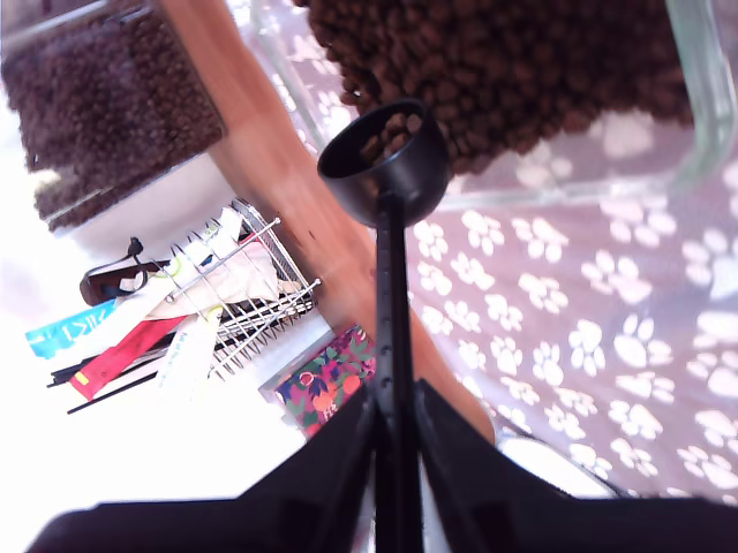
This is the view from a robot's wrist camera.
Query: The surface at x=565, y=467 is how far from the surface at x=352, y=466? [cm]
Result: 38.0 cm
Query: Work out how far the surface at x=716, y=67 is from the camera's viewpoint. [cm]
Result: 17.1 cm
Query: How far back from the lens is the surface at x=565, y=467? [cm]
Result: 41.9 cm
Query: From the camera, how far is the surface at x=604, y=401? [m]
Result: 0.333 m
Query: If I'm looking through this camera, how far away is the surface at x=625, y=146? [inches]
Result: 8.5 in
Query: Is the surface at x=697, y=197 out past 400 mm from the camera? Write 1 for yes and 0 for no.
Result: 0
